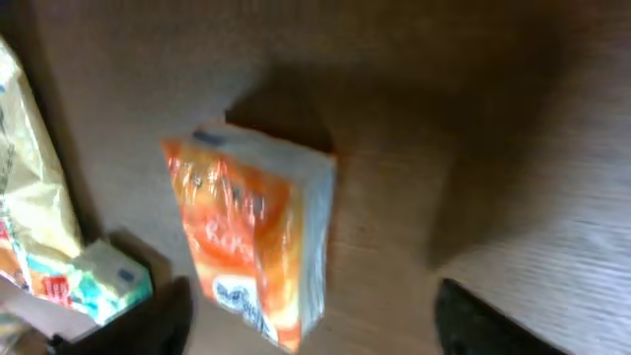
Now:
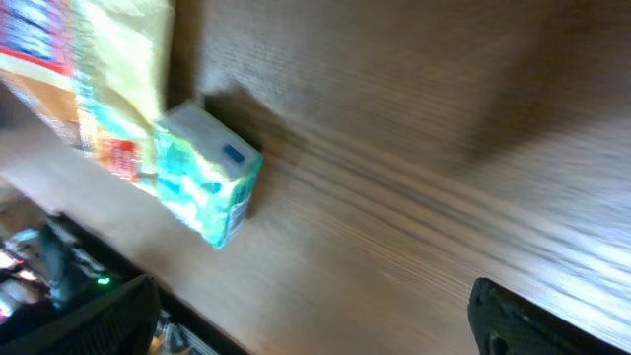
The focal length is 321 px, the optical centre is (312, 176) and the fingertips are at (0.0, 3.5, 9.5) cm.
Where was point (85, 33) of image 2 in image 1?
[6, 212]
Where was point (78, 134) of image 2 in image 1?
[23, 278]
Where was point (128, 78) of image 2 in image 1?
[46, 233]
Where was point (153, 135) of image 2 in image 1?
[71, 270]
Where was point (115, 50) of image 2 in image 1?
[31, 218]
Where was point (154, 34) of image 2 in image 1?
[54, 204]
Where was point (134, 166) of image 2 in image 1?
[67, 295]
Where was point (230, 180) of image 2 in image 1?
[119, 296]
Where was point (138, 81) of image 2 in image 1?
[54, 233]
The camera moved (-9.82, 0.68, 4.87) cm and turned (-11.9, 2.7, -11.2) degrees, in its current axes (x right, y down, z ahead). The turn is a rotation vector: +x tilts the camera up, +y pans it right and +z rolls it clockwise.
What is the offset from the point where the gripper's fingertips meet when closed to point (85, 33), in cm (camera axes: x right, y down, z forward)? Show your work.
Match in image 1: (6, 212)
Lens distortion: small
Without the rotation = (6, 212) rotated by (11.9, -2.7, 11.2) degrees = (-25, 80)
Parallax in x = -25 − 85 = -110 px
Pixels from centre = -25 − 312 = -337 px
Depth = (focal length × move right − pixels from centre × move ahead) ÷ parallax = (321 × (-9.82) − (-337) × 4.87) ÷ (-110) = (-3152.22 − (-1641.19)) ÷ (-110) = -1511.03 ÷ (-110) = 13.7 cm
Right of the camera = (x − centre x) × depth ÷ focal length = (85 − 312) × 13.7 ÷ 321 = -9.7 cm
Down from the camera = (y − centre y) × depth ÷ focal length = (33 − 176) × 13.7 ÷ 321 = -6.1 cm
Offset = (right, down, depth) − fingertips = (-9.7, -6.1, 13.7) − (0.0, 3.5, 9.5) = (-9.7, -9.6, 4.2) cm
Between the fingers? no
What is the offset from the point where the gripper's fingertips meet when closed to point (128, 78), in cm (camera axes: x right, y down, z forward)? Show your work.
Match in image 1: (46, 233)
Lens distortion: small
Without the rotation = (46, 233) rotated by (11.9, -2.7, 11.2) degrees = (19, 111)
Parallax in x = 19 − 128 = -109 px
Pixels from centre = 19 − 312 = -293 px
Depth = (focal length × move right − pixels from centre × move ahead) ÷ parallax = (321 × (-9.82) − (-293) × 4.87) ÷ (-109) = (-3152.22 − (-1426.91)) ÷ (-109) = -1725.31 ÷ (-109) = 15.8 cm
Right of the camera ≈ -9.2 cm
Down from the camera ≈ -4.9 cm
Offset = (right, down, depth) − fingertips = (-9.2, -4.9, 15.8) − (0.0, 3.5, 9.5) = (-9.2, -8.4, 6.3) cm
Between the fingers? no
